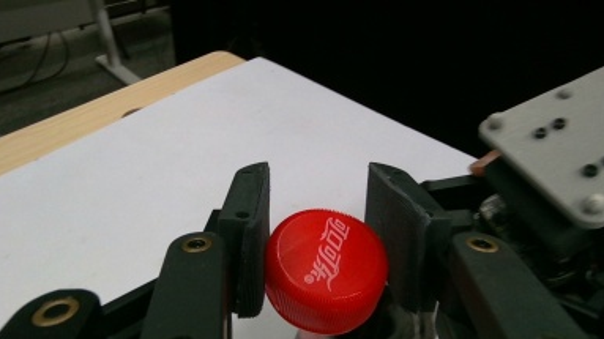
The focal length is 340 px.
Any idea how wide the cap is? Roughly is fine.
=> It's about 3 cm across.
